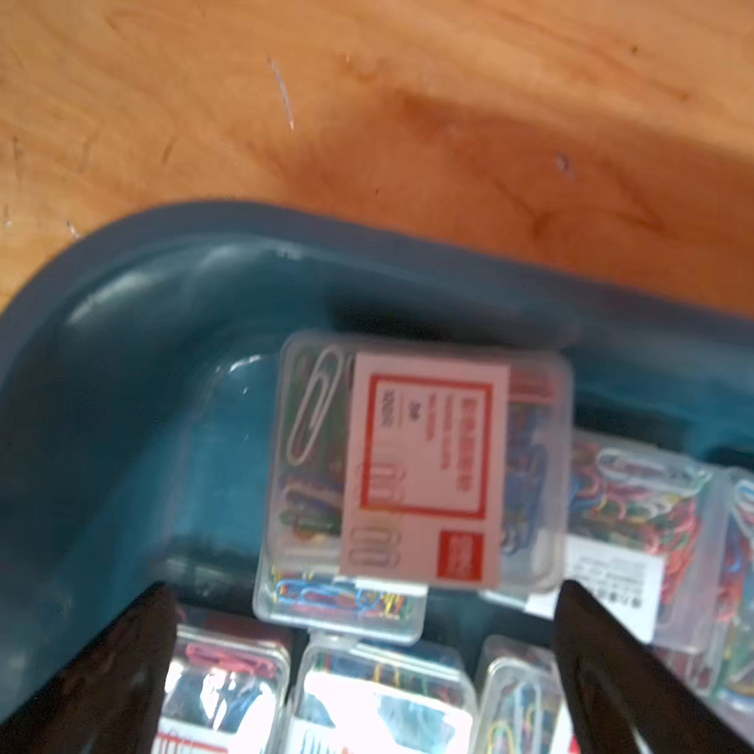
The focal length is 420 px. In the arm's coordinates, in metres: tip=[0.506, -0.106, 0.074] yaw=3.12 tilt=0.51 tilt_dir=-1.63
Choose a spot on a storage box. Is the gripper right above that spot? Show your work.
Storage box: pixel (65, 405)
Going straight down, the gripper lands at: (358, 524)
Offset right in the picture ≈ -0.064 m
Offset up in the picture ≈ 0.043 m
Picture right, in the arm's axes = (cos(yaw), sin(yaw)) = (cos(3.12), sin(3.12)) = (-1.000, 0.022)
Picture up, in the arm's axes = (-sin(yaw), cos(yaw)) = (-0.022, -1.000)
Move = offset right × picture right + offset up × picture up = -0.064 × (-1.000, 0.022) + 0.043 × (-0.022, -1.000) = (0.063, -0.044) m
New position = tip + move = (0.506, -0.106) + (0.063, -0.044) = (0.569, -0.150) m
Distance to move = √(0.063² + (-0.044)²) = 0.077 m
Lined up (within 0.02 m)? 0.077 ≥ 0.02, so no
